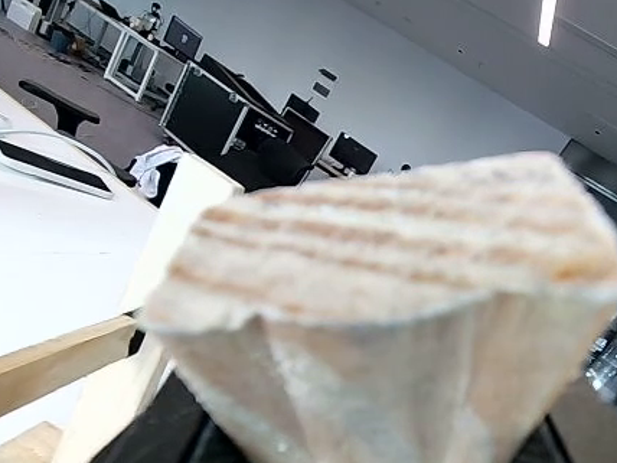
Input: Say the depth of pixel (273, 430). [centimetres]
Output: 6.1 centimetres
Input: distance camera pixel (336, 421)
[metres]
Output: 0.057 metres
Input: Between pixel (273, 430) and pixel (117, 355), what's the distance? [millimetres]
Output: 220 millimetres
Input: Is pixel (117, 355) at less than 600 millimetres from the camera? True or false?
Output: true
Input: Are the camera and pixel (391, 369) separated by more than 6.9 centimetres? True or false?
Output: false
